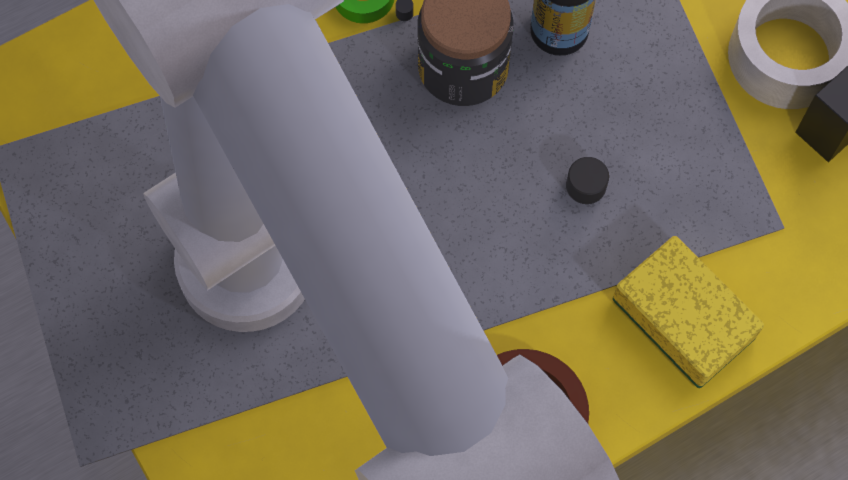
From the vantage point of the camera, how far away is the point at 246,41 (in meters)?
0.705

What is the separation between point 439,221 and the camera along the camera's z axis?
1.357m

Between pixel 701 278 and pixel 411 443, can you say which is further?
pixel 701 278

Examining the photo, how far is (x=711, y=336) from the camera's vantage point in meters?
1.281

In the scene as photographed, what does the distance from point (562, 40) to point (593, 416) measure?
334mm

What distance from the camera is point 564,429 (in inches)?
28.47

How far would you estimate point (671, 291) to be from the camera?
1295mm

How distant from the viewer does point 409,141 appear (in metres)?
1.383

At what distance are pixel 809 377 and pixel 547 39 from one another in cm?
96.8

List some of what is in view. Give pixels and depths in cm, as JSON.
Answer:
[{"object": "cap", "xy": [404, 9], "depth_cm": 141.0}]

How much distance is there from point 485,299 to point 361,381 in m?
0.605

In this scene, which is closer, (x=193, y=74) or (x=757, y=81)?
(x=193, y=74)

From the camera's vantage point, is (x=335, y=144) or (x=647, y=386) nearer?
(x=335, y=144)

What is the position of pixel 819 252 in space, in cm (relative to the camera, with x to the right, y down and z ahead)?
(34.0, 1.1, 134.9)

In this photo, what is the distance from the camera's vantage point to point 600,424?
1297 mm

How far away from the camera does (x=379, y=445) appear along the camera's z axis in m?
1.291

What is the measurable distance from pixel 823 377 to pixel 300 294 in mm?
1101

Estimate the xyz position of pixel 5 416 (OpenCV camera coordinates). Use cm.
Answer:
(-57.6, 24.3, 216.0)
